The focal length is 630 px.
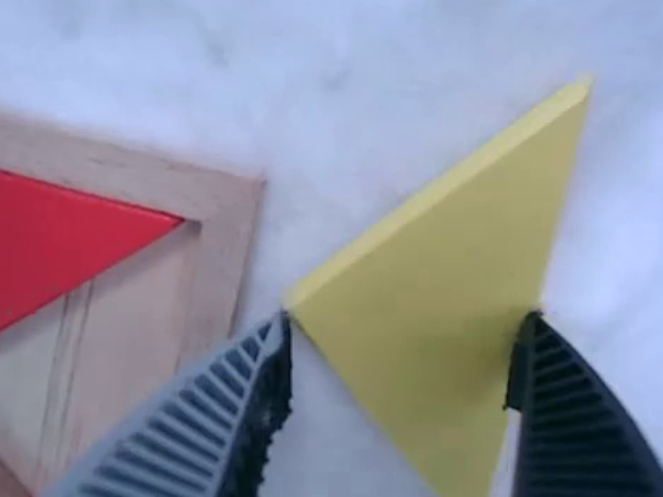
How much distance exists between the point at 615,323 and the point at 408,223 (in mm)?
48

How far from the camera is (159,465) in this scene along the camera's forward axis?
0.09m

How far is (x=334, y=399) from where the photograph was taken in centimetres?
13.3

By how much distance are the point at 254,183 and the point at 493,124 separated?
4.5 centimetres

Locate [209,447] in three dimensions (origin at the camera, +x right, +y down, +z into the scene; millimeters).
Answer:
(-17, 28, 92)

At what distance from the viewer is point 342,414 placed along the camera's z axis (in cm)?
13.4

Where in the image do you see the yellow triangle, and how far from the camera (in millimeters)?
(455, 310), 120 millimeters

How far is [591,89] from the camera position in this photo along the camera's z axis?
0.369ft

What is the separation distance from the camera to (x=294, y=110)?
11.5cm

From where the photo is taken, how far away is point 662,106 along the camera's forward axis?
0.372 feet

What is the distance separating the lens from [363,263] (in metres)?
0.12

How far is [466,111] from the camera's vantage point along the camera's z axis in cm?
11.4

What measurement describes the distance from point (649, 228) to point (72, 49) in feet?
0.36

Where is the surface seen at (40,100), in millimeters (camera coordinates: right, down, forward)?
(-53, -27, 116)

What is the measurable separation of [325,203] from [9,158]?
5.7 centimetres
